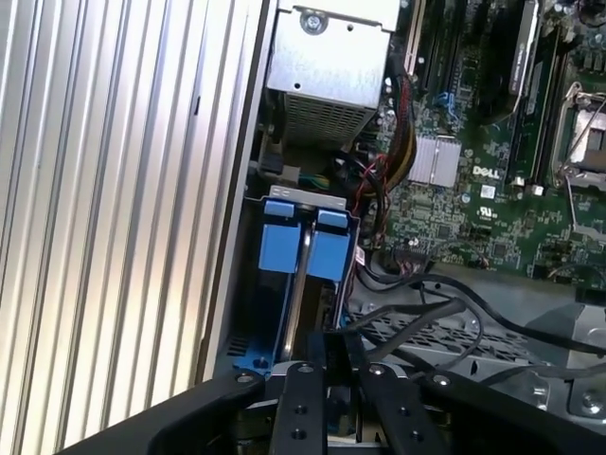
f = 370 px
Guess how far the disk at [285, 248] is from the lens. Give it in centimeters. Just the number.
21.3
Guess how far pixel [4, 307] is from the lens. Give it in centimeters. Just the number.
36.0
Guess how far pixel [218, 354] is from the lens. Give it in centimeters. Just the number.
21.2
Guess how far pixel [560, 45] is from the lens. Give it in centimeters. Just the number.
33.8
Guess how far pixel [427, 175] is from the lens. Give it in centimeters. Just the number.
34.6
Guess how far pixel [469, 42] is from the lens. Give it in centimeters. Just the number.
34.7
